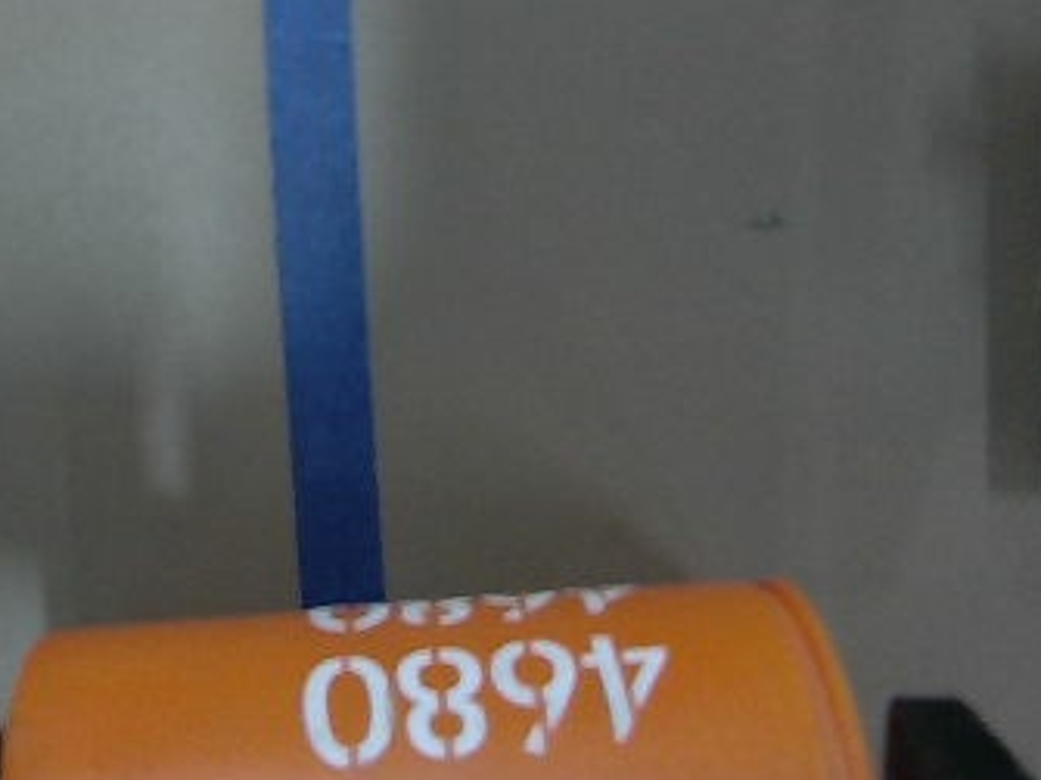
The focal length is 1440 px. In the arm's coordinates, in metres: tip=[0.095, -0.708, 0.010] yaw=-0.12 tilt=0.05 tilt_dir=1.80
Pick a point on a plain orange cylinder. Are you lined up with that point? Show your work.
Plain orange cylinder: pixel (564, 775)
Where the gripper would land: (431, 739)
Gap right in the picture ≈ 0.010 m
Gap up in the picture ≈ 0.010 m (measured parallel to the ground, though from here the point appears below the landing spot)
Picture right, in the arm's axes = (cos(yaw), sin(yaw)) = (cos(-0.12), sin(-0.12)) = (0.993, -0.120)
Picture up, in the arm's axes = (-sin(yaw), cos(yaw)) = (0.120, 0.993)
Move = gap right × picture right + gap up × picture up = 0.010 × (0.993, -0.120) + 0.010 × (0.120, 0.993) = (0.011, 0.009) m
Goal = tip + move = (0.095, -0.708) + (0.011, 0.009) = (0.106, -0.699) m
Distance to move = √(0.011² + 0.009²) = 0.014 m
Lined up (within 0.02 m)? 0.014 < 0.02, so yes
